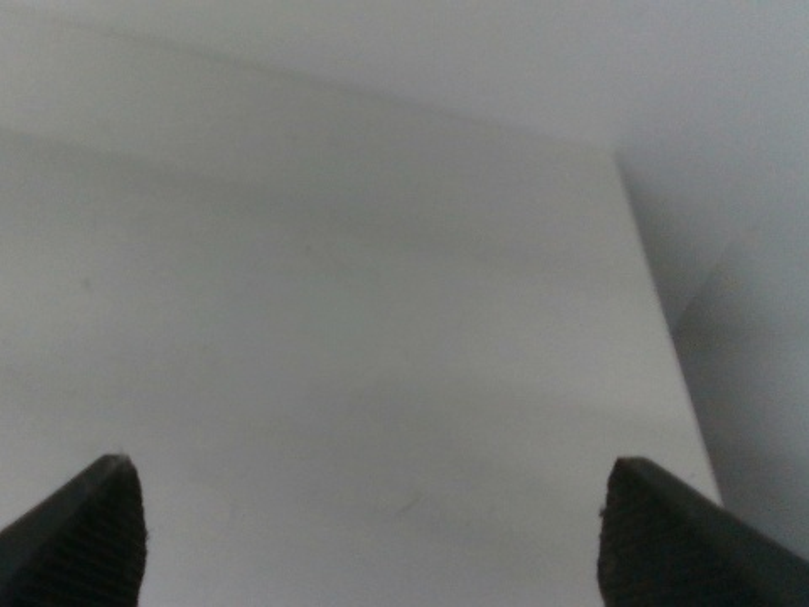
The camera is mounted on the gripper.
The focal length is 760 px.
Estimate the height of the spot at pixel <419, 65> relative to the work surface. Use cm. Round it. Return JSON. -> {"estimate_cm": 4}
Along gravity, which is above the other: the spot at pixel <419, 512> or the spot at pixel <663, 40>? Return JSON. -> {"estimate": "spot at pixel <663, 40>"}
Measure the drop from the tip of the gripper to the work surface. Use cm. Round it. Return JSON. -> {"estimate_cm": 17}
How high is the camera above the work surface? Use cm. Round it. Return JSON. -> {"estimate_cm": 27}
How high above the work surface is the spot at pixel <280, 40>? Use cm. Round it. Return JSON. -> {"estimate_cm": 3}
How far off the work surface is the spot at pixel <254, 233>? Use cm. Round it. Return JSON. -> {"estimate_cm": 0}
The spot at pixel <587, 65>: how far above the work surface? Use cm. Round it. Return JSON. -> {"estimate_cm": 7}
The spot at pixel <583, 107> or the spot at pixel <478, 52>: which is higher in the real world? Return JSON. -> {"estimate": "spot at pixel <478, 52>"}
